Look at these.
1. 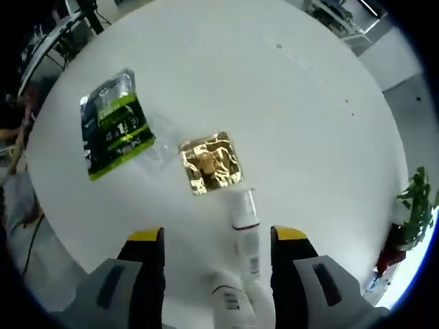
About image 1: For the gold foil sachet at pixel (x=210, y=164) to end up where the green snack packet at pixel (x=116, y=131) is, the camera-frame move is 12.9 centimetres left, 4.4 centimetres up and 1.0 centimetres back.
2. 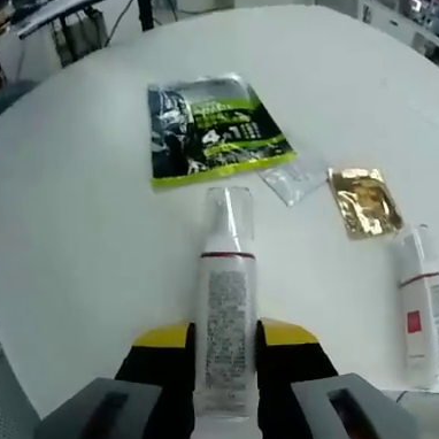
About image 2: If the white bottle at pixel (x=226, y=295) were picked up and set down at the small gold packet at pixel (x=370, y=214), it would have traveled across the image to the right.
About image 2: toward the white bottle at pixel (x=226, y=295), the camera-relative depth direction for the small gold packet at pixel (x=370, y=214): closer
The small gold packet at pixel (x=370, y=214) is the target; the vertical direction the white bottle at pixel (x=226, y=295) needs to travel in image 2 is up.
